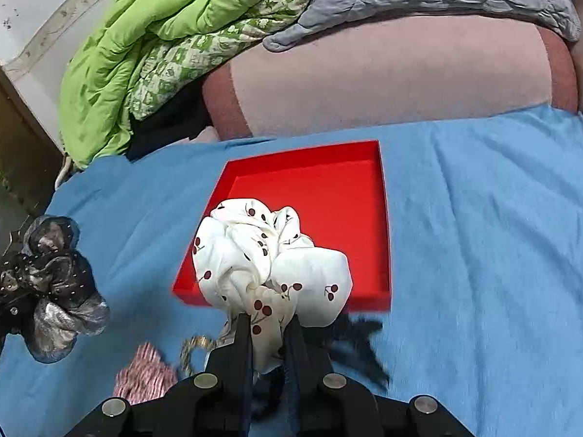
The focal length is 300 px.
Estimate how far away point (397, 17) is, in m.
0.364
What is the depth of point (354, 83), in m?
0.442
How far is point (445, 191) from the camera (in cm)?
31.7
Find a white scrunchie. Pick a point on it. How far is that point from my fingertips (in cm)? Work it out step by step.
Where the fingertips would meet: at (266, 327), depth ≈ 12.9 cm
White scrunchie: at (254, 259), depth ≈ 12.7 cm
Ahead = object depth - fingertip depth = 12.7 - 12.9 = -0.2 cm
Right of the fingertips ≈ -0.5 cm
Down from the fingertips ≈ -3.1 cm
Distance = √(ahead² + right² + down²) = √((-0.2)² + (-0.5)² + (-3.1)²) = 3.1 cm
